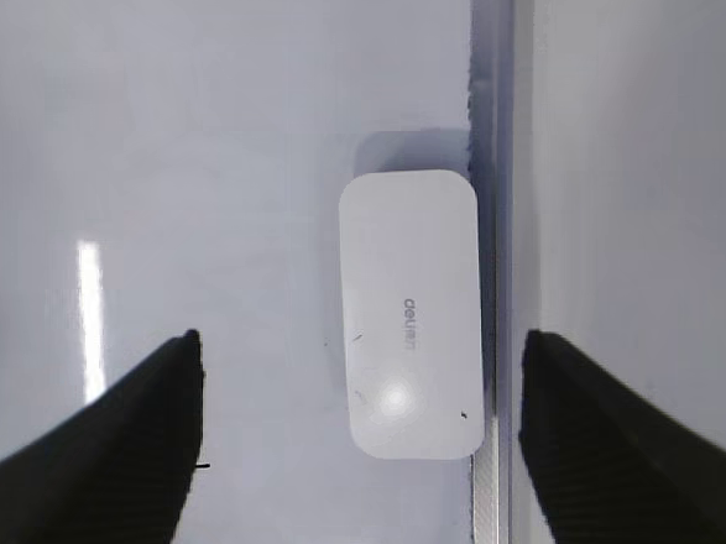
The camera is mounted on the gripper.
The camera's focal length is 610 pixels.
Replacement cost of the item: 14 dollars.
**Hey, which is nearer the camera, the surface at <36, 501> or the surface at <440, 453>? Answer in a sentence.**
It's the surface at <36, 501>.

**Find the depth of the eraser @ <411, 313>. Tell me briefly.**
Estimated at 287 mm.

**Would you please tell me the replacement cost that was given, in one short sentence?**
The replacement cost given is 14 dollars.

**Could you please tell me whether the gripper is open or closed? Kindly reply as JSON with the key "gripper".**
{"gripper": "open"}

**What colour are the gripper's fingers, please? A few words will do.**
Black

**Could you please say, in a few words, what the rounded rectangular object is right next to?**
A long, straight raised edge

**How far is it from the surface at <147, 256> over to the surface at <36, 501>? Tell me briefly.**
Close to 260 mm.

**Work out how far the eraser @ <411, 313> is from the surface at <356, 87>. Tell me briefly.**
About 110 mm, straight-line.

